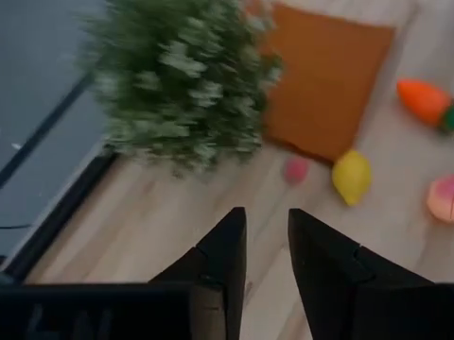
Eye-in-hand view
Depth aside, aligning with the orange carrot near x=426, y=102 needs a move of 217 mm to the right and 10 mm up.
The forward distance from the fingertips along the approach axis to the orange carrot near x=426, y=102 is 285 mm.
